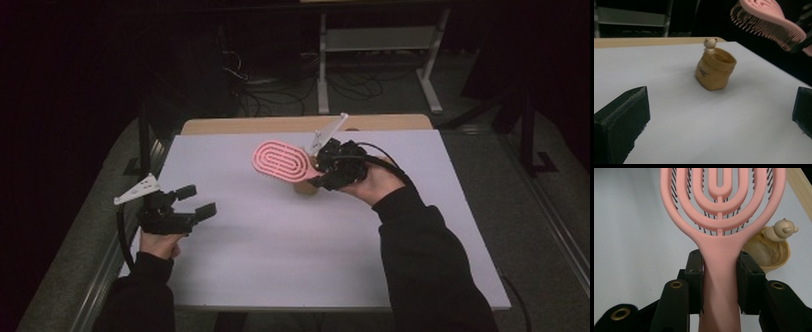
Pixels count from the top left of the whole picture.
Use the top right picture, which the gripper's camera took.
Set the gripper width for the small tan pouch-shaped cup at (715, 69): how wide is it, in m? about 0.078m
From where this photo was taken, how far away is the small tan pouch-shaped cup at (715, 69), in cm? about 31.2cm
